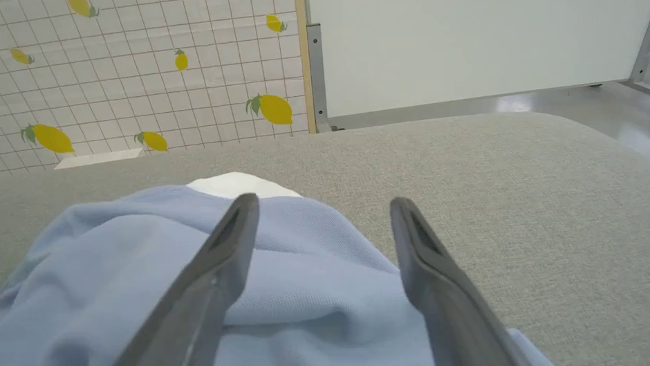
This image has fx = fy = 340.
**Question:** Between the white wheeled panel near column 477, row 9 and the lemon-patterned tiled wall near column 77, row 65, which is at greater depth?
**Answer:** white wheeled panel

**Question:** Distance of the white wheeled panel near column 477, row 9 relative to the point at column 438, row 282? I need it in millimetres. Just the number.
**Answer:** 1153

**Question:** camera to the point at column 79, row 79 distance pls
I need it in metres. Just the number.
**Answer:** 0.79

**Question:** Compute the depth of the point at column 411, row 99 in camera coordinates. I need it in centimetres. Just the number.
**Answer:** 114

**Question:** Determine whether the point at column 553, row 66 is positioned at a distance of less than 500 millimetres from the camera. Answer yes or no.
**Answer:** no

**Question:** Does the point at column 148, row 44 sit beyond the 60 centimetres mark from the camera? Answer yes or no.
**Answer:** yes

